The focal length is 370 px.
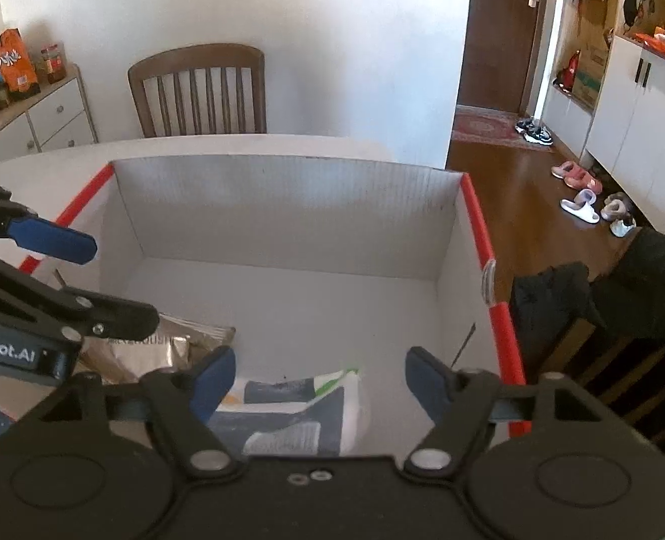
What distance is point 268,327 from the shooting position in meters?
0.277

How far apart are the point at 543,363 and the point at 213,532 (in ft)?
2.199

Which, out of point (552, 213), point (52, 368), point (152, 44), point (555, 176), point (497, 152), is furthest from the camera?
point (497, 152)

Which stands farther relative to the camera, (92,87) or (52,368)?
(92,87)

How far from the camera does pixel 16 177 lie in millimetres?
471

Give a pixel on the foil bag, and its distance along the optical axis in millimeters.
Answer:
(165, 349), 212 millimeters

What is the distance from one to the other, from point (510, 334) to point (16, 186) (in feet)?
2.289

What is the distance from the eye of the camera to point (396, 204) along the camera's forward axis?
26.1 centimetres

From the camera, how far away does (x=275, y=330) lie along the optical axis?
27.5 cm

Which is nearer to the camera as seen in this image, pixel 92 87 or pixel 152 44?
pixel 152 44

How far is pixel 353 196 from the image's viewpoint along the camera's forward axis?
262 millimetres

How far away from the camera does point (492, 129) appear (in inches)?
91.82

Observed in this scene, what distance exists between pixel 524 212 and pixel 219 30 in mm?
1555

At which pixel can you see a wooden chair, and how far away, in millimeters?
(200, 88), 1043 millimeters

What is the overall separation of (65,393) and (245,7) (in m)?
1.150

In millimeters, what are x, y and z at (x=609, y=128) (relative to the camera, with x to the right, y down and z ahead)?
(1602, -806, 1604)

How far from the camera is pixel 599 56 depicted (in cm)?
154.4

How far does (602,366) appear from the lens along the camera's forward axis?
0.443m

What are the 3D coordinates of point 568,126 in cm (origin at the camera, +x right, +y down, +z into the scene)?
(161.4, -97.2, 204.1)
